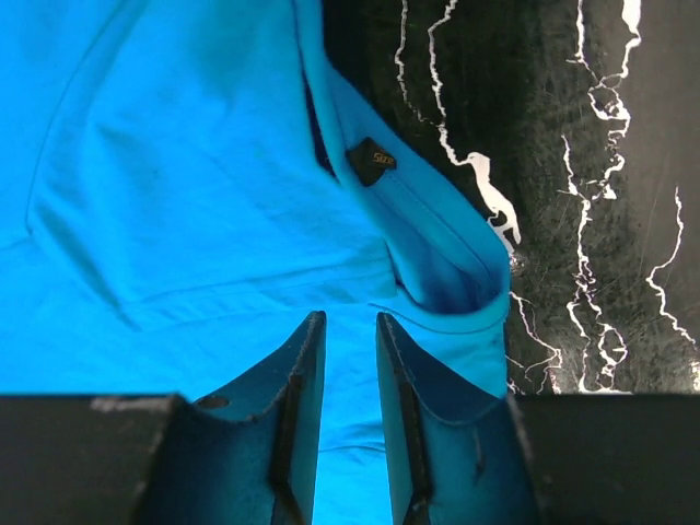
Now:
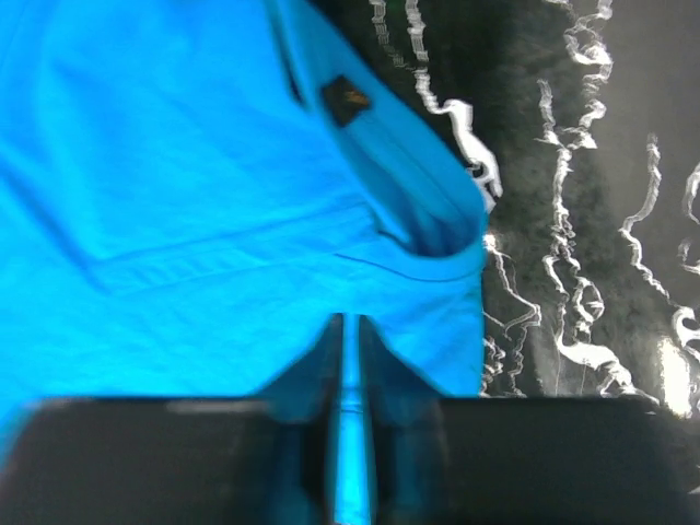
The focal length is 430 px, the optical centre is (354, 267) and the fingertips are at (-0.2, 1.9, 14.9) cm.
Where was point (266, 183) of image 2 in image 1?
[291, 234]
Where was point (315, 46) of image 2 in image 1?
[343, 113]
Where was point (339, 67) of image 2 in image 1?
[365, 130]
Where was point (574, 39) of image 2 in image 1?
[594, 97]
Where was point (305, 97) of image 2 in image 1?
[332, 160]
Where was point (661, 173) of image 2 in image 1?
[683, 223]
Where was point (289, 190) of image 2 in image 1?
[313, 242]
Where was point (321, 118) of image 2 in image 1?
[346, 178]
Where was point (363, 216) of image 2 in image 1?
[383, 271]
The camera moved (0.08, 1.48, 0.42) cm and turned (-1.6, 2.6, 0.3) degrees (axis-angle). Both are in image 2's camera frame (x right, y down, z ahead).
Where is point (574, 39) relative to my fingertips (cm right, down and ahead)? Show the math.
Match in image 1: (594, 97)
Lens distortion: small
Without the rotation = (594, 97) rotated by (1.6, -2.6, -0.3) degrees = (571, 86)
Disparity in y = 86 - 39 = 47 px
Pixels from centre = 86 - 267 = -181 px
Depth = (focal length × move down - pixels from centre × move ahead) / disparity = (430 × 1.48 - (-181) × 0.42) / 47 = (636.4 - (-76.02)) / 47 = 712.42 / 47 = 15.2 cm
Right of the camera ≈ 8.0 cm
Down from the camera ≈ -8.2 cm
From the fingertips = (right, down, depth) - fingertips = (8.0, -8.2, 15.2) - (-0.2, 1.9, 14.9) = (8.2, -10.1, 0.3) cm
Between the fingers? no
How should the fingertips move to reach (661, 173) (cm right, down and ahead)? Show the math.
Match in image 1: (683, 223)
Lens distortion: small
Without the rotation = (683, 223) rotated by (1.6, -2.6, -0.3) degrees = (654, 211)
Disparity in y = 211 - 173 = 38 px
Pixels from centre = 211 - 267 = -56 px
Depth = (focal length × move down - pixels from centre × move ahead) / disparity = (430 × 1.48 - (-56) × 0.42) / 38 = (636.4 - (-23.52)) / 38 = 659.92 / 38 = 17.4 cm
Right of the camera ≈ 12.6 cm
Down from the camera ≈ -3.9 cm
From the fingertips = (right, down, depth) - fingertips = (12.6, -3.9, 17.4) - (-0.2, 1.9, 14.9) = (12.8, -5.8, 2.5) cm
Between the fingers? no
